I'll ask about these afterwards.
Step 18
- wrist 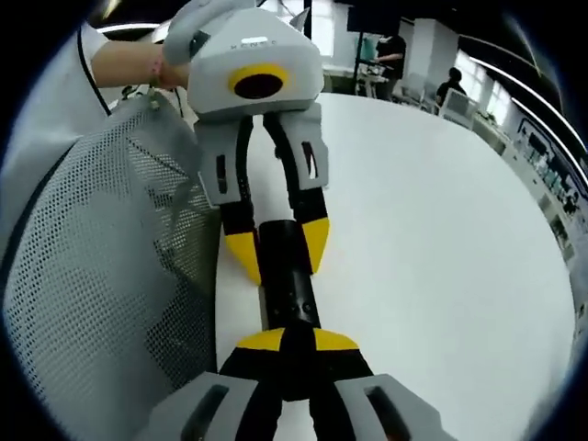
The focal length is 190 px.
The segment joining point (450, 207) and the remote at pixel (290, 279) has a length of 27 centimetres.
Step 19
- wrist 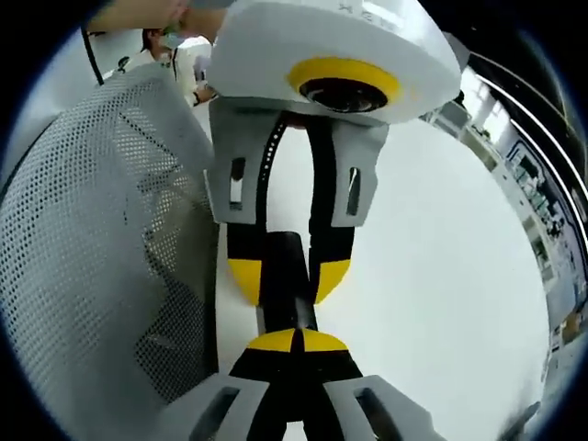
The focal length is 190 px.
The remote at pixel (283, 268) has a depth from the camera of 16 centimetres.
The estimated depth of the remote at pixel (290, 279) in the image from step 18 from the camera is 16 centimetres.
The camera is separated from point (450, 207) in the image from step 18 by 23 centimetres.
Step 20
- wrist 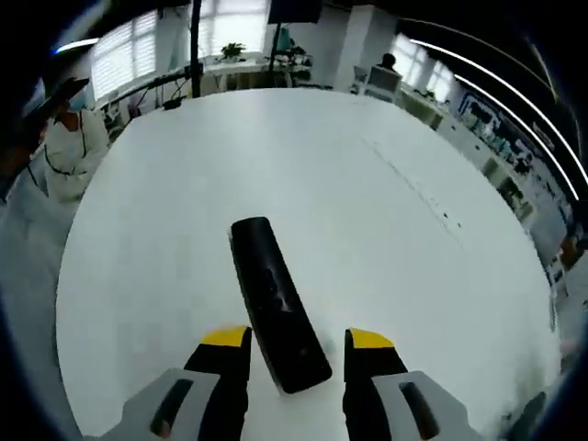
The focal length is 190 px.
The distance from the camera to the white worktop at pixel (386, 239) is 21 centimetres.
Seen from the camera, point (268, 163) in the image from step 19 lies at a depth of 10 centimetres.
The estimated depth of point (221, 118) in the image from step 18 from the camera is 11 centimetres.
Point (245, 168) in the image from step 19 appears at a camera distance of 9 centimetres.
